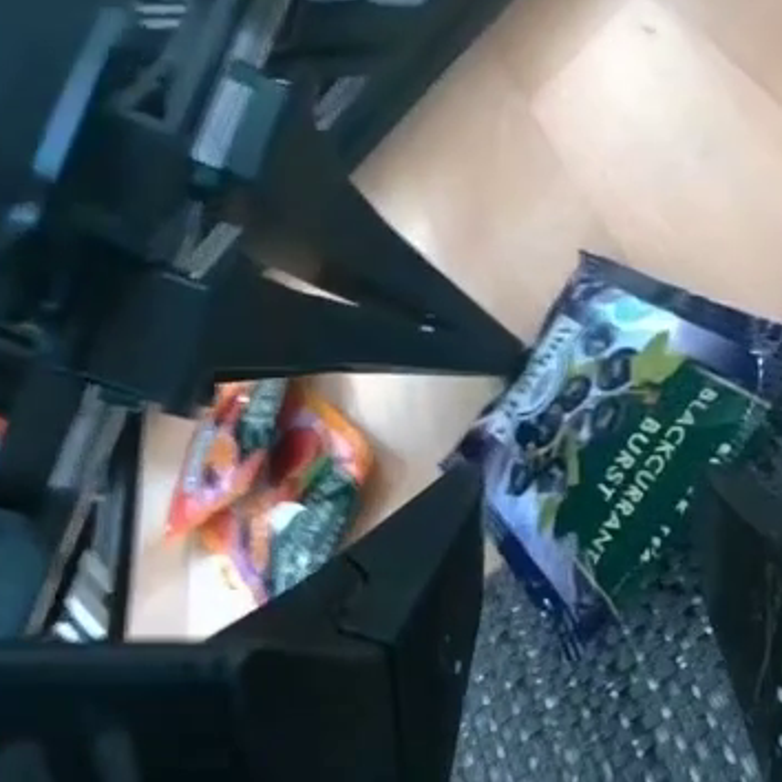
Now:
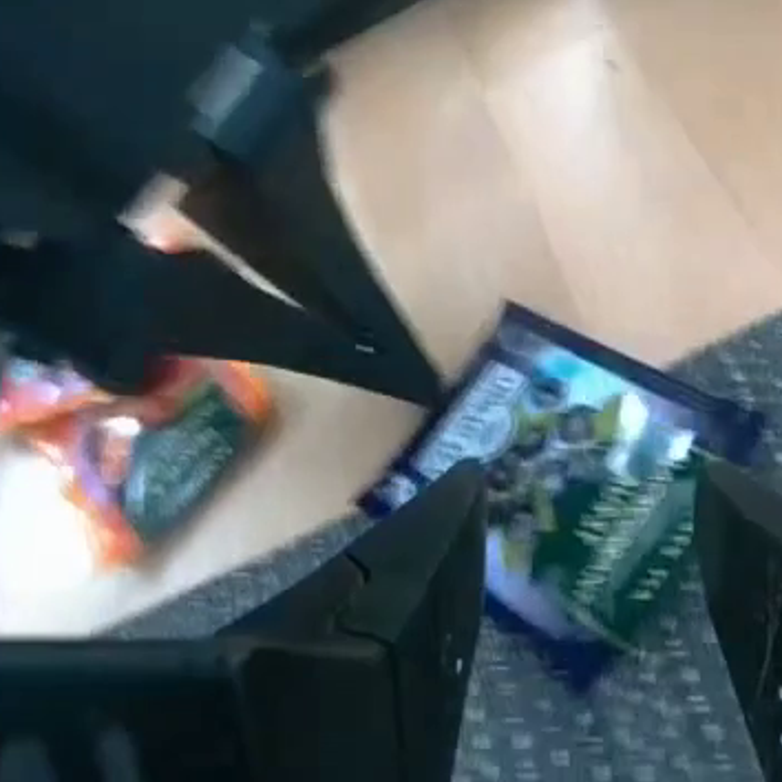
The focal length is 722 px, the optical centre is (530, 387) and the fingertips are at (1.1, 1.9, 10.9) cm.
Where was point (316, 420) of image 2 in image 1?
[414, 471]
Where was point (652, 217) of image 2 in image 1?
[711, 167]
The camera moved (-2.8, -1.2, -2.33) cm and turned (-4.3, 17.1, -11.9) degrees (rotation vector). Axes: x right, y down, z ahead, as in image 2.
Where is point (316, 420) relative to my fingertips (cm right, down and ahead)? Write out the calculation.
Same point in image 1: (414, 471)
Lens distortion: small
Corrected for the turn = (414, 471) rotated by (4.3, -17.1, 11.9) degrees = (166, 370)
Disparity in x = 166 − 316 = -150 px
Pixels from centre = 166 − 530 = -364 px
Depth = (focal length × move right − pixels from centre × move ahead) ÷ disparity = (722 × (-2.8) − (-364) × (-2.33)) ÷ (-150) = (-2021.6 − 848.12) ÷ (-150) = -2869.72 ÷ (-150) = 19.1 cm
Right of the camera = (x − centre x) × depth ÷ focal length = (316 − 530) × 19.1 ÷ 722 = -5.7 cm
Down from the camera = (y − centre y) × depth ÷ focal length = (420 − 387) × 19.1 ÷ 722 = 0.9 cm
From the fingertips = (right, down, depth) − fingertips = (-5.7, 0.9, 19.1) − (1.1, 1.9, 10.9) = (-6.8, -1.0, 8.2) cm
Between the fingers? no
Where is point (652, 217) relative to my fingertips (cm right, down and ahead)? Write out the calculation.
Same point in image 1: (711, 167)
Lens distortion: small
Corrected for the turn = (711, 167) rotated by (4.3, -17.1, 11.9) degrees = (541, 136)
Disparity in x = 541 − 652 = -111 px
Pixels from centre = 541 − 530 = 11 px
Depth = (focal length × move right − pixels from centre × move ahead) ÷ disparity = (722 × (-2.8) − 11 × (-2.33)) ÷ (-111) = (-2021.6 − (-25.63)) ÷ (-111) = -1995.97 ÷ (-111) = 18.0 cm
Right of the camera = (x − centre x) × depth ÷ focal length = (652 − 530) × 18.0 ÷ 722 = 3.0 cm
Down from the camera = (y − centre y) × depth ÷ focal length = (217 − 387) × 18.0 ÷ 722 = -4.2 cm
From the fingertips = (right, down, depth) − fingertips = (3.0, -4.2, 18.0) − (1.1, 1.9, 10.9) = (1.9, -6.1, 7.1) cm
Between the fingers? no
